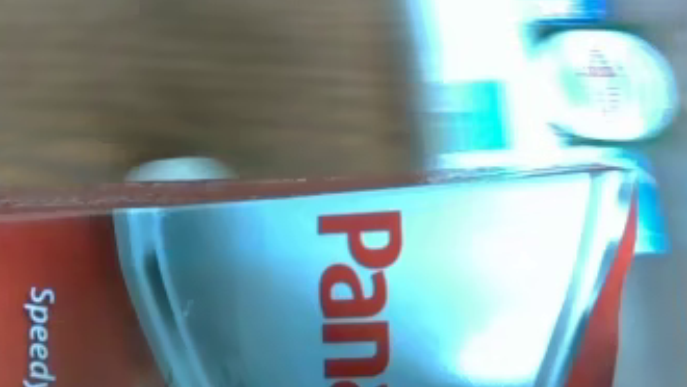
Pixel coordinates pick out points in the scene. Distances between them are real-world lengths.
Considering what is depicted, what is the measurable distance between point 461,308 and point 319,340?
0.01 m

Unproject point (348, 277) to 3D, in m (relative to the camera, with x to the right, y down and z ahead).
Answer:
(0.000, 0.008, 0.065)

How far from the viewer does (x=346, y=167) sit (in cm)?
35.0

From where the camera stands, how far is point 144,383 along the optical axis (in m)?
0.06

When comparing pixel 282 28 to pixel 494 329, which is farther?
pixel 282 28

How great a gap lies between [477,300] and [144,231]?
33mm

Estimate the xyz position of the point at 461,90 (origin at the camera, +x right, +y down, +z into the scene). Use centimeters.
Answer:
(5.2, -4.6, 31.2)

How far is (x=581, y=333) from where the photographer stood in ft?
0.23

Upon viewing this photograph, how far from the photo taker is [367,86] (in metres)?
0.37

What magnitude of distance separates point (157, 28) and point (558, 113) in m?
0.20

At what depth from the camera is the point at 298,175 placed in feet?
1.13

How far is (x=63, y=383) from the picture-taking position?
2.55 inches

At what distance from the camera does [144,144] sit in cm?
33.0

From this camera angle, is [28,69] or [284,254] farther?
[28,69]

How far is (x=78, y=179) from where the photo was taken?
0.32 m

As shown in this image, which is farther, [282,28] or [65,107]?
[282,28]

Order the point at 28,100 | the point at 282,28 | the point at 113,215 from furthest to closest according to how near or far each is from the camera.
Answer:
the point at 282,28, the point at 28,100, the point at 113,215

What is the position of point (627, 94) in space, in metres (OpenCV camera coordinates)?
(0.132, -0.046, 0.332)

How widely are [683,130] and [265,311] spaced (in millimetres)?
393

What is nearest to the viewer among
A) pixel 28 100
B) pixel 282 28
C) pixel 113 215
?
pixel 113 215

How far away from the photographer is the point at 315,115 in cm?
35.5

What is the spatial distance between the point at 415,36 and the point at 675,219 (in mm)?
172
